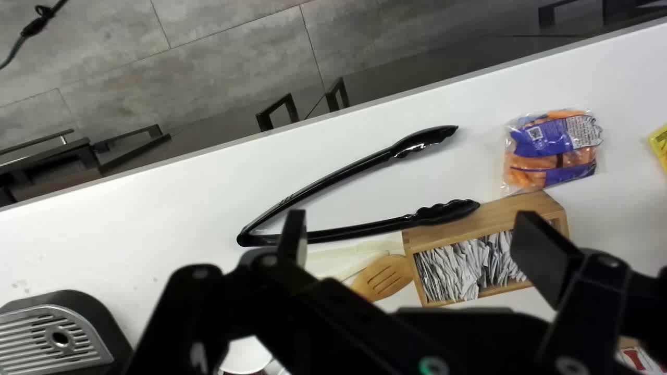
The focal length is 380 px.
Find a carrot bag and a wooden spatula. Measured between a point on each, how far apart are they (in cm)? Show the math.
Carrot bag: at (553, 151), depth ≈ 41.0 cm
Wooden spatula: at (382, 278), depth ≈ 50.8 cm
Gap in the image plane ≈ 23.4 cm
Depth gap = 50.8 − 41.0 = 9.8 cm
Distance = √(gap in the image plane² + depth gap²) = √(23.4² + 9.8²) = 25.4 cm
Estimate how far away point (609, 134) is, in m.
0.43
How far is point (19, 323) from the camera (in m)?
0.57
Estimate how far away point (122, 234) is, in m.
0.54
